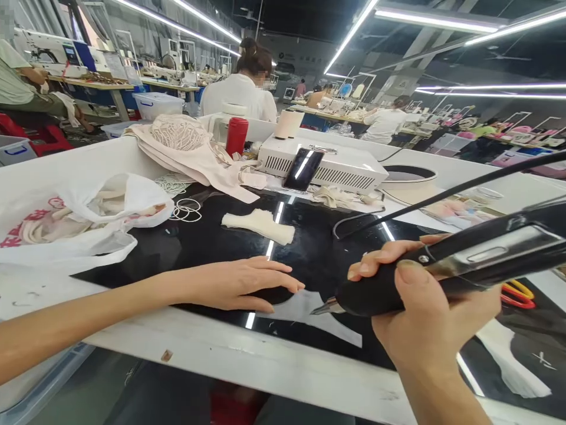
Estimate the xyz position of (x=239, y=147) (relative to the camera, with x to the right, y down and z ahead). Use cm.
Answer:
(-15.3, -30.2, 62.4)

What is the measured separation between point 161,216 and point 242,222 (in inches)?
6.07

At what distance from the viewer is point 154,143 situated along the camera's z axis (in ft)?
1.116

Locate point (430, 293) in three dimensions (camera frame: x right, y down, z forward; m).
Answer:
(0.085, 0.064, 0.126)

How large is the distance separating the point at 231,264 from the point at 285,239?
0.469 feet

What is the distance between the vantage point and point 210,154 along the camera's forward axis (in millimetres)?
448

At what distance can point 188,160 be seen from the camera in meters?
0.391

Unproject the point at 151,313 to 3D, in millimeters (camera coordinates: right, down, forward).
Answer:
(-163, 168, 201)

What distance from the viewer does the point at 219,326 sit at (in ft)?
0.721

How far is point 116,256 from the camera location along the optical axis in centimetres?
18.6

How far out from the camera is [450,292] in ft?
0.504

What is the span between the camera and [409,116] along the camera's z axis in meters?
3.135

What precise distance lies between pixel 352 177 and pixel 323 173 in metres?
0.086

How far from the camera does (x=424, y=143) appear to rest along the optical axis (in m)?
3.722

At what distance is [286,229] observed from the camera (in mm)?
381
